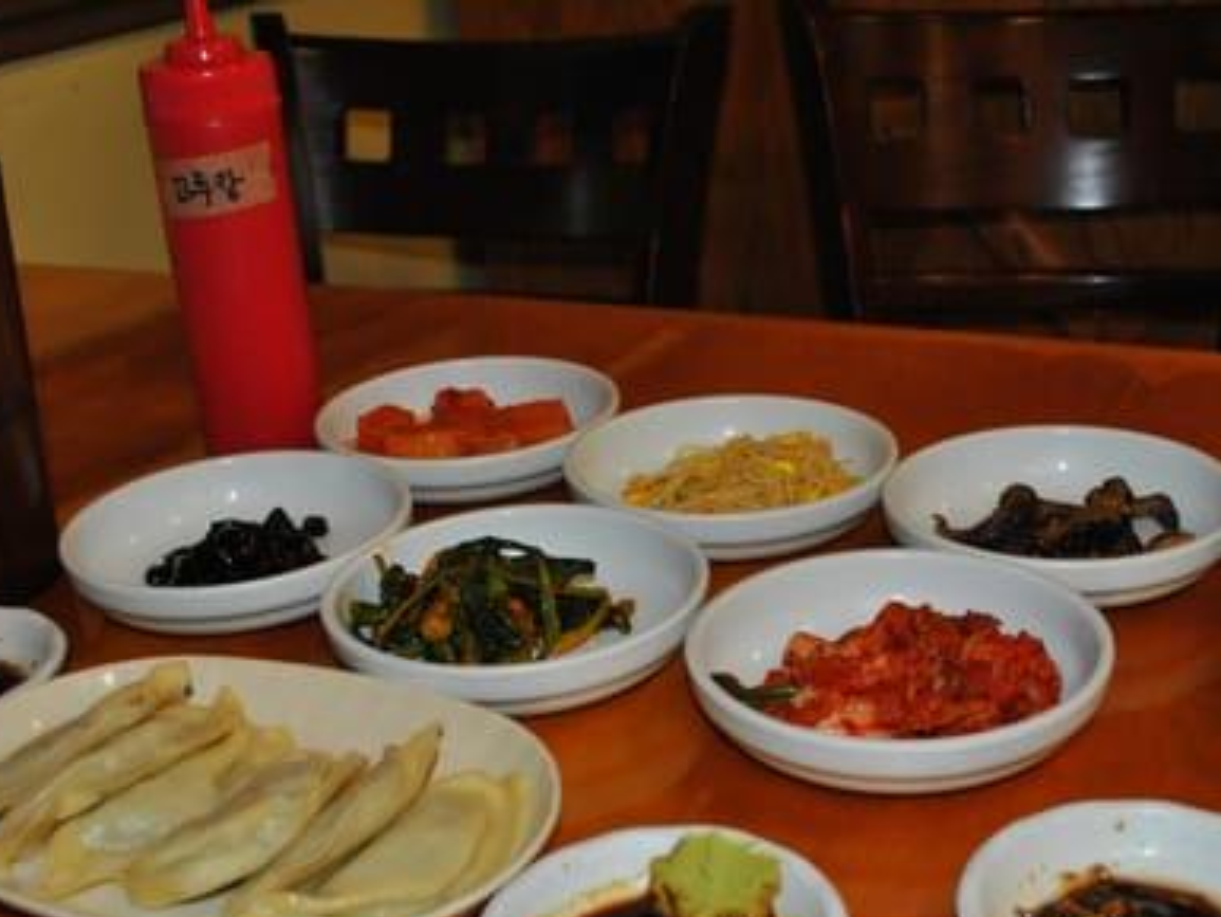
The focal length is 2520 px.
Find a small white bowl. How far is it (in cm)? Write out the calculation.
Pixel: (854, 604)
Edge pixels: (686, 658), (1111, 671)
Apparent span = √((1111 − 686)² + (671 − 658)²) = 425 px
Real span ≈ 12.5 cm
Depth = focal length × real span ÷ apparent span = 2520 × 12.5 ÷ 425 = 74.1 cm
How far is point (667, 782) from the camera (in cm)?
69.9
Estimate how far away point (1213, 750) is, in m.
0.70
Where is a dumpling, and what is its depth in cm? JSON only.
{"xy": [404, 864], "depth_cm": 65.0}
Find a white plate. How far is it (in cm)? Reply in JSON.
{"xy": [267, 702], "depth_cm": 72.4}
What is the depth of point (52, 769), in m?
0.68
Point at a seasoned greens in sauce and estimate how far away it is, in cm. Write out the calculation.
Pixel: (486, 607)
Edge pixels: (350, 613), (629, 601)
Apparent span = √((629 − 350)² + (613 − 601)²) = 279 px
Real span ≈ 8.4 cm
Depth = focal length × real span ÷ apparent span = 2520 × 8.4 ÷ 279 = 75.9 cm
